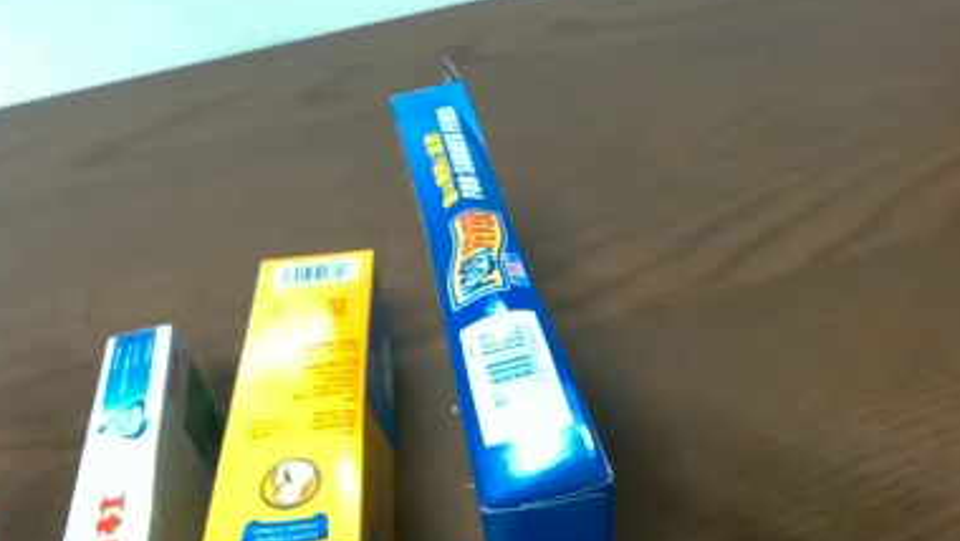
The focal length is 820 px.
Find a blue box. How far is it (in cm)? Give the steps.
Pixel: (544, 476)
Edge pixels: (460, 406), (574, 382)
Span in pixels = sqrt((574 - 460)**2 + (406 - 382)**2) = 116 px
Actual span ~ 2.4 cm
Distance from the camera = focal length * actual span / span in pixels = 820 * 2.4 / 116 = 17.0 cm
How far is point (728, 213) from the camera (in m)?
0.367
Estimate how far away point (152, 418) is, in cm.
24.9
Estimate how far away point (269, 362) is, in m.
0.250
